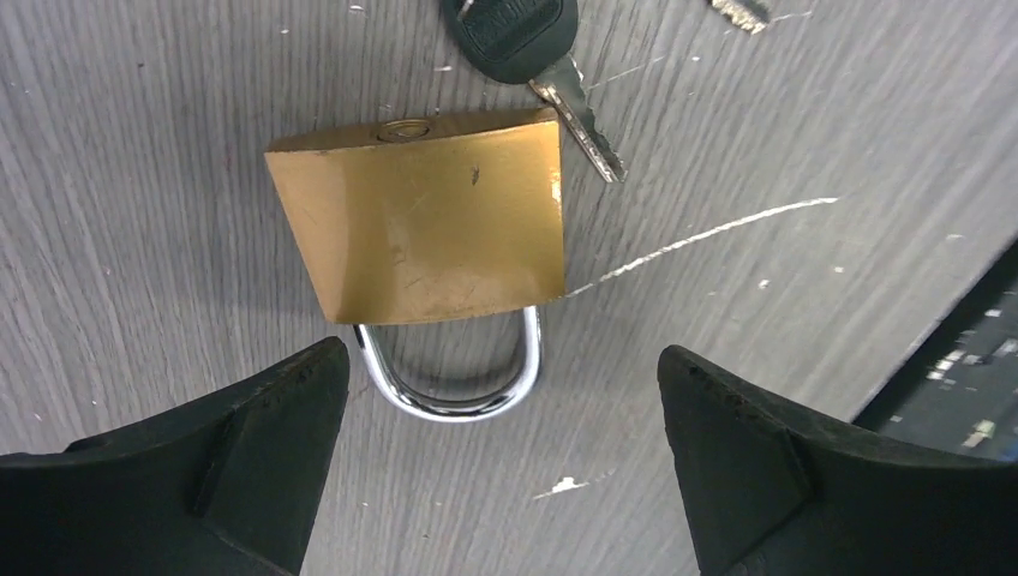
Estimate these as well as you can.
Prompt: Planning a pinch grasp on the brass padlock near (420, 223): how wide is it? Tell me briefly.
Response: 64 mm or so.

Prompt: What's the depth of the black-headed key near (516, 31) in this frame? Answer in a sentence.
Response: It's 108 mm away.

